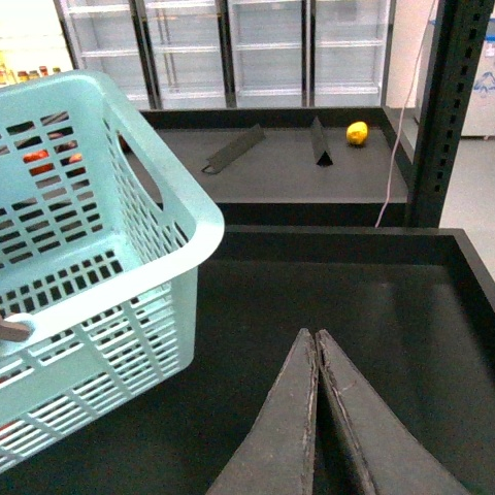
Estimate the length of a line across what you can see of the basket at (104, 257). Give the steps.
True size ≈ 31.4 cm
Opposite edges: (87, 72), (87, 424)
Size in the image = 424 - 72 = 352 px
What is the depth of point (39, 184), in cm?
42.0
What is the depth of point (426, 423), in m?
0.516
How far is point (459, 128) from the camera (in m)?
0.675
